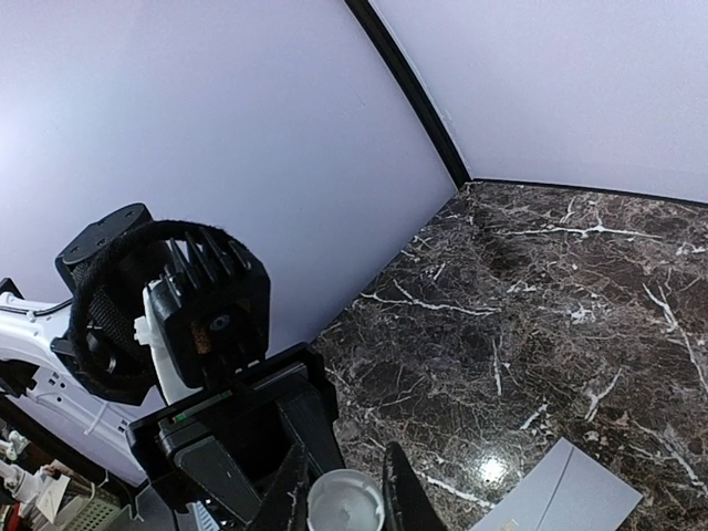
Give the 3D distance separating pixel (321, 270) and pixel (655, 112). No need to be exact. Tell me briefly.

It comes to 631 millimetres.

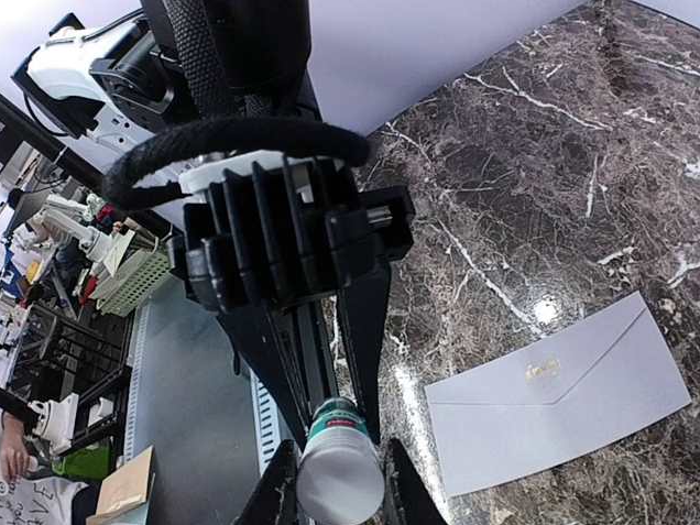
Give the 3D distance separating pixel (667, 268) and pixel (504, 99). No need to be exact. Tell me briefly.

It comes to 334 millimetres.

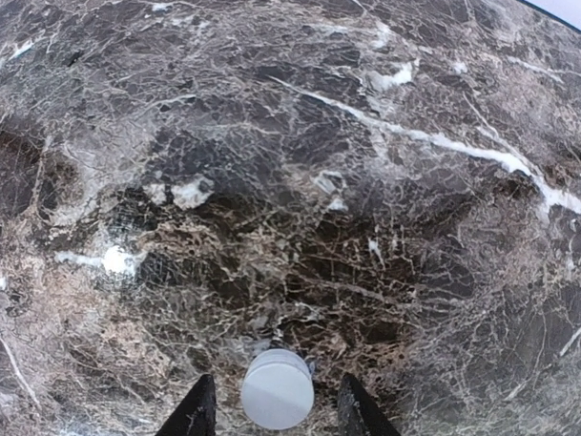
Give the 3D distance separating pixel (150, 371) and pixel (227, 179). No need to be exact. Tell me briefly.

It comes to 82 millimetres.

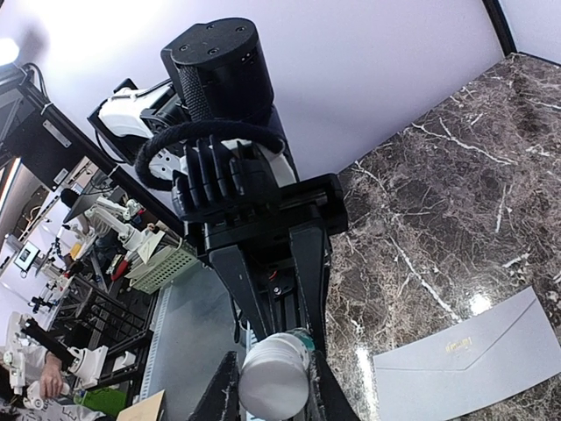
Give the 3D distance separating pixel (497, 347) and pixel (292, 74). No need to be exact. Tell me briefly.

It comes to 603 millimetres.

